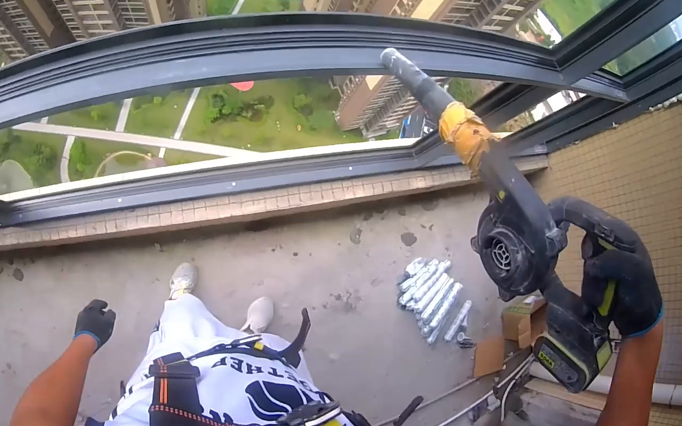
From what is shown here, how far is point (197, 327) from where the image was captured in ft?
1.99

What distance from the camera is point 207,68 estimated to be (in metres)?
0.41

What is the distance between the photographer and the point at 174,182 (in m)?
1.11

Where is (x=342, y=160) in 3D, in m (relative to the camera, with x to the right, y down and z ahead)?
(0.006, -0.212, 1.348)

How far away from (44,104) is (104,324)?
442 millimetres

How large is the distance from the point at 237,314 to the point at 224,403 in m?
1.24

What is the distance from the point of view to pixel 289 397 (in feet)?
1.08

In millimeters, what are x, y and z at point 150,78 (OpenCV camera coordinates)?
(-267, -197, 392)

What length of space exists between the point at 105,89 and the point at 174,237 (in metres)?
1.06

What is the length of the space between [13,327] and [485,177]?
1.95 meters

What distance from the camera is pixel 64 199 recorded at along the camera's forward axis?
93.6 cm

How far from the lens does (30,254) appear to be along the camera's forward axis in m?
1.07

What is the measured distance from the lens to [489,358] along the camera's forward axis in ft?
5.40

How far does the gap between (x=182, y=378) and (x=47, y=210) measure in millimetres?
1214

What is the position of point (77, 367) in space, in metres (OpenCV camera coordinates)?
(-0.417, 0.274, 0.377)

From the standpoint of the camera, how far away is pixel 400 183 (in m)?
1.48

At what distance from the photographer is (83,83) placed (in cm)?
36.7
